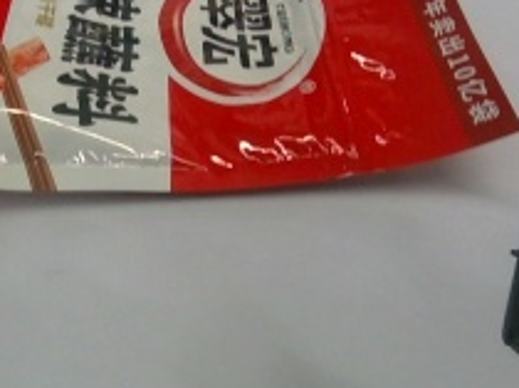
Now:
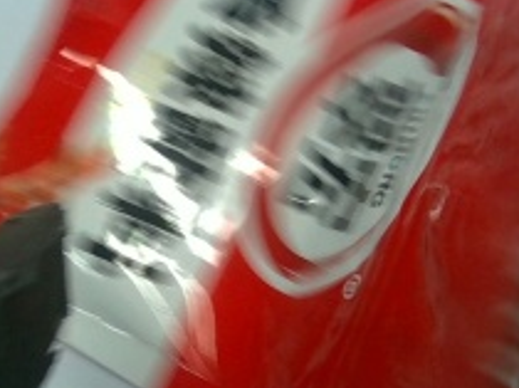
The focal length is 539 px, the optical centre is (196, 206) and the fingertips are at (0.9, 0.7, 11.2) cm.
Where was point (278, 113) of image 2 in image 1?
[168, 17]
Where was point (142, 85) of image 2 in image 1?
[46, 8]
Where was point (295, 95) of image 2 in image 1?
[175, 8]
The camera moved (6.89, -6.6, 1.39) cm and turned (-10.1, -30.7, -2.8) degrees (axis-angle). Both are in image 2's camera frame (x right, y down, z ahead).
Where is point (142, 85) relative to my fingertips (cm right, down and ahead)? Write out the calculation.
In image 1: (46, 8)
Lens distortion: small
Corrected for the turn = (46, 8) rotated by (10.1, 30.7, 2.8) degrees = (356, -111)
Disparity in x = 356 − 142 = 214 px
Pixels from centre = 356 − 196 = 160 px
Depth = (focal length × move right − pixels from centre × move ahead) ÷ disparity = (539 × 6.89 − 160 × 1.39) ÷ 214 = (3713.71 − 222.4) ÷ 214 = 3491.31 ÷ 214 = 16.3 cm
Right of the camera = (x − centre x) × depth ÷ focal length = (142 − 196) × 16.3 ÷ 539 = -1.6 cm
Down from the camera = (y − centre y) × depth ÷ focal length = (85 − 206) × 16.3 ÷ 539 = -3.7 cm
From the fingertips = (right, down, depth) − fingertips = (-1.6, -3.7, 16.3) − (0.9, 0.7, 11.2) = (-2.5, -4.4, 5.1) cm
Is that point where the fingertips would close? no
